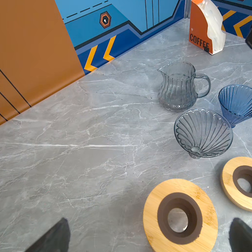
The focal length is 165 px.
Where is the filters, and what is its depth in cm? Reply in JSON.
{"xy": [214, 17], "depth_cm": 55.3}
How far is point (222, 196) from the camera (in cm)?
33.1
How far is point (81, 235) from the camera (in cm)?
30.5
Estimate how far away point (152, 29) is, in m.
0.722
